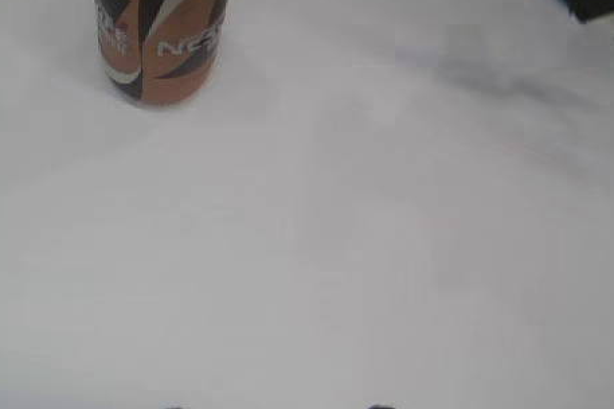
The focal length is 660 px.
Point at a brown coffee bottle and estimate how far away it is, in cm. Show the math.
Pixel: (161, 38)
Edges: (98, 43), (218, 43)
Size in the image = 218 - 98 = 120 px
Actual size ≈ 5.4 cm
Depth = focal length · actual size / size in the image = 660 · 5.4 / 120 = 29.7 cm
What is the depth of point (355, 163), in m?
0.363
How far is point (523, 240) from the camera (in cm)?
37.6
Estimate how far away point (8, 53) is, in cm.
33.4
